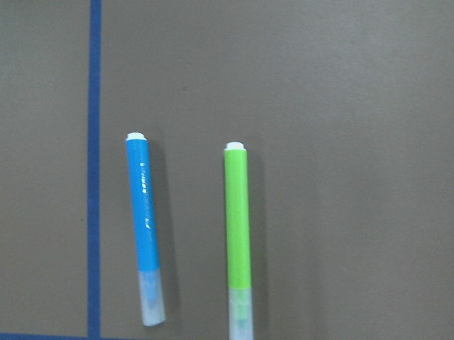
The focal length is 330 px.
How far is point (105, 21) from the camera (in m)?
0.27
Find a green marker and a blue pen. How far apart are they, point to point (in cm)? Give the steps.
Green marker: pixel (237, 234), depth: about 21.9 cm
Blue pen: pixel (145, 226), depth: about 22.9 cm
Difference across the image: about 6.4 cm
Depth difference = 22.9 - 21.9 = 1.0 cm
Straight-line distance = sqrt(difference across the image^2 + depth difference^2) = sqrt(6.4^2 + 1.0^2) = 6.5 cm
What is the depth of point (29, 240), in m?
0.25
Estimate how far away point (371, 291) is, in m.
0.22
